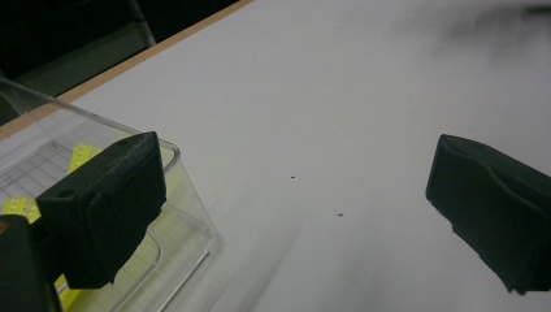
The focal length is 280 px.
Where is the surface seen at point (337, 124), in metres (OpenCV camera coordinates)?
(0.056, -0.029, 0.255)

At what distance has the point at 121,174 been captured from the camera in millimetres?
69

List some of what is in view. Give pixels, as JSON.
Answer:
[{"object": "clear tray", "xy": [189, 215]}]

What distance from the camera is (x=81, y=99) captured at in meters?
0.38

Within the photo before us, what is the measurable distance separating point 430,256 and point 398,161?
76 mm

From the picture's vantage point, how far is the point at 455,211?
0.08m

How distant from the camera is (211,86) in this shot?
0.34 m

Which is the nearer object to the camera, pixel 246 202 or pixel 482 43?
pixel 246 202

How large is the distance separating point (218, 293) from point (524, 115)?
0.27m

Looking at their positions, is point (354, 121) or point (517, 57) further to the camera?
point (517, 57)

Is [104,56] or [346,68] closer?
[346,68]

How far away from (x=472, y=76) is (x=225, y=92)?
0.848 ft

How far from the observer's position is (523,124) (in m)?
0.22

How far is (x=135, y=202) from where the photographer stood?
74mm

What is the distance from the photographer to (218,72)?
0.37 metres

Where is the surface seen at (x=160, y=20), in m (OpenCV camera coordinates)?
(-0.695, -0.822, 1.693)

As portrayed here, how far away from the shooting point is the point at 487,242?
6.7 cm

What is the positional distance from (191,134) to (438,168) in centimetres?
23.7
